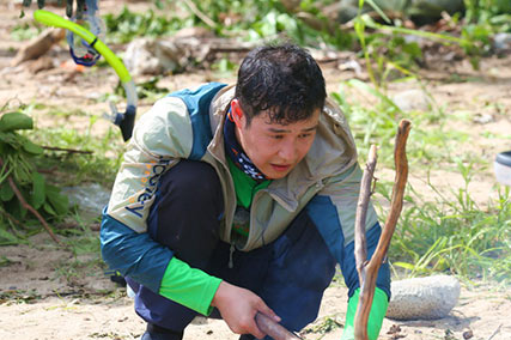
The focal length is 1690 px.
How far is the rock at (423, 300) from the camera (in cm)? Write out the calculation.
Endpoints: (390, 298), (459, 296)
Actual span ≈ 27.0 cm
Span in the image = √((459 − 390)² + (298 − 296)²) = 69 px
Distance = focal length × actual span / span in the image = 1690 × 27.0 / 69 = 661.3 cm
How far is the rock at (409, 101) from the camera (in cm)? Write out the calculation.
Endpoints: (392, 101), (430, 99)
Actual span ≈ 27.6 cm
Span in the image = √((430 − 392)² + (101 − 99)²) = 38 px
Distance = focal length × actual span / span in the image = 1690 × 27.6 / 38 = 1227.5 cm
